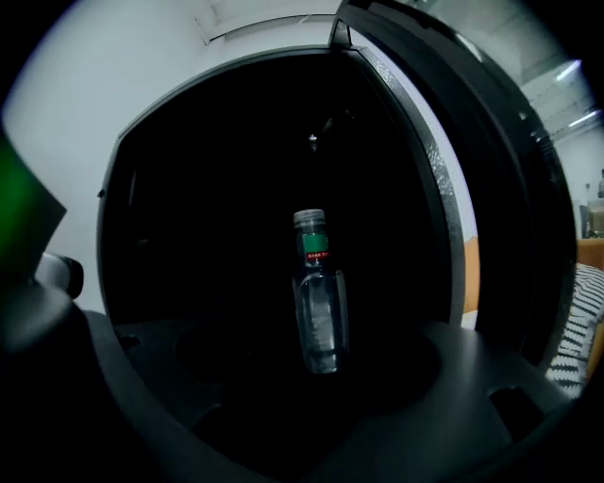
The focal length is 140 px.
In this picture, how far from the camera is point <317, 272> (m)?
~0.155 m
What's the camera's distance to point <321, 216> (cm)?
~16.1 cm
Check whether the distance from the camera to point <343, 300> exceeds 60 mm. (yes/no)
yes
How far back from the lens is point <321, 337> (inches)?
~5.3 in
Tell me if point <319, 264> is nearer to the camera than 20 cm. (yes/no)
yes
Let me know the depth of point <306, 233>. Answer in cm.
~16.3 cm
